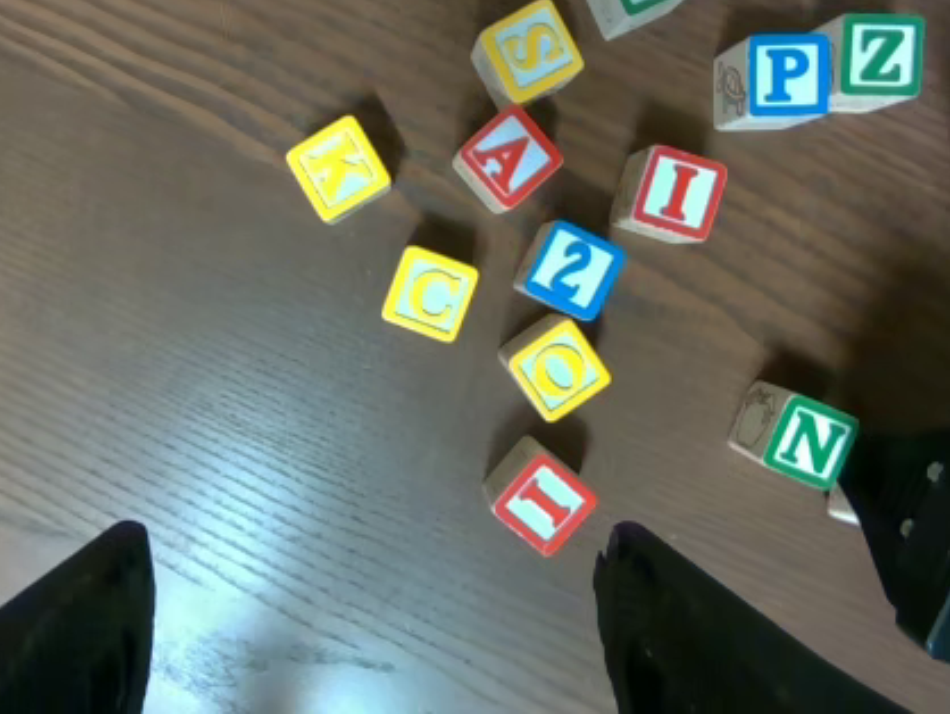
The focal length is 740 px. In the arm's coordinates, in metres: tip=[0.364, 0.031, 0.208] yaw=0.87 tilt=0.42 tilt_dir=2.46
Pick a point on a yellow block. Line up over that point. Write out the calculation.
Yellow block: pixel (335, 164)
Where the gripper would land: (369, 367)
Offset right in the image ≈ -0.013 m
Offset up in the image ≈ 0.079 m
Image right, in the arm's axes = (cos(yaw), sin(yaw)) = (cos(0.87), sin(0.87)) = (0.645, 0.764)
Image up, in the arm's axes = (-sin(yaw), cos(yaw)) = (-0.764, 0.645)
Move = offset right × image right + offset up × image up = -0.013 × (0.645, 0.764) + 0.079 × (-0.764, 0.645) = (-0.069, 0.041) m
New position = tip + move = (0.364, 0.031) + (-0.069, 0.041) = (0.295, 0.072) m
Length of the move = √((-0.069)² + 0.041²) = 0.080 m
Lined up already (within 0.02 m)? 0.080 ≥ 0.02, so no
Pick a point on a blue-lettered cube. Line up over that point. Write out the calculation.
Blue-lettered cube: pixel (573, 262)
Where the gripper would land: (369, 367)
Offset right in the image ≈ 0.076 m
Offset up in the image ≈ 0.045 m
Image right, in the arm's axes = (cos(yaw), sin(yaw)) = (cos(0.87), sin(0.87)) = (0.645, 0.764)
Image up, in the arm's axes = (-sin(yaw), cos(yaw)) = (-0.764, 0.645)
Move = offset right × image right + offset up × image up = 0.076 × (0.645, 0.764) + 0.045 × (-0.764, 0.645) = (0.015, 0.087) m
New position = tip + move = (0.364, 0.031) + (0.015, 0.087) = (0.379, 0.118) m
Length of the move = √(0.015² + 0.087²) = 0.088 m
Lined up already (within 0.02 m)? 0.088 ≥ 0.02, so no
